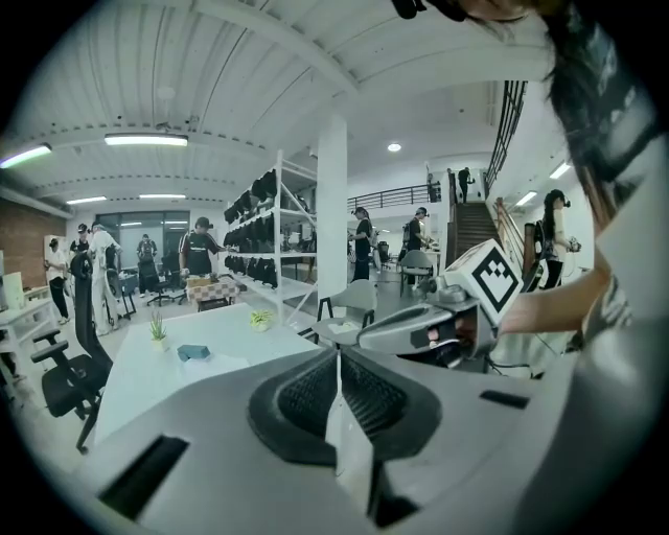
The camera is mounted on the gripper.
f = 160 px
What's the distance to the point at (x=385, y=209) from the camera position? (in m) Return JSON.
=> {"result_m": 6.78}
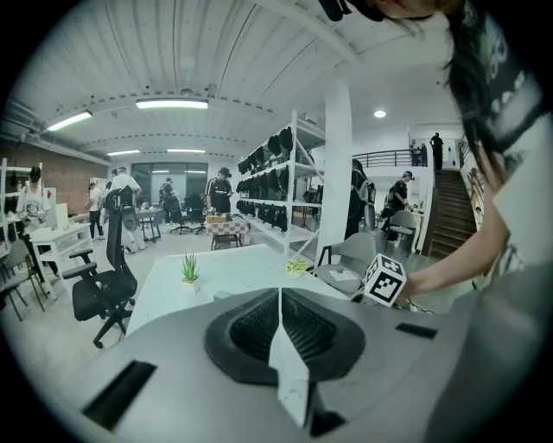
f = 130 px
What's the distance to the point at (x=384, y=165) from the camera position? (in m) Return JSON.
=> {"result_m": 4.87}
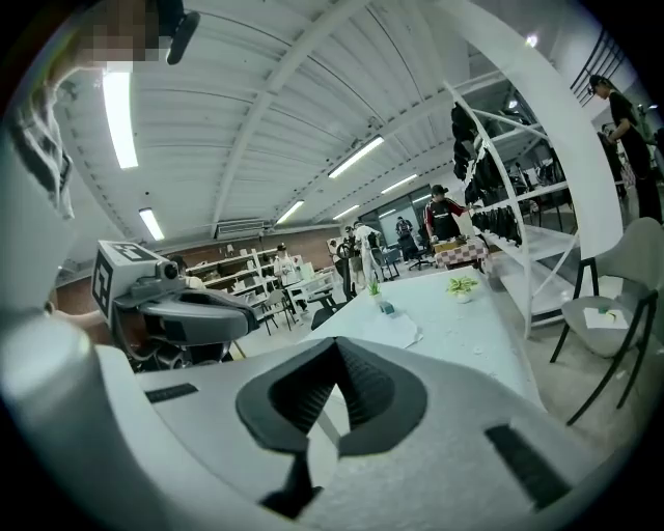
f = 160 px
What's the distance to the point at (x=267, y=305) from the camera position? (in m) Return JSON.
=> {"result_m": 2.97}
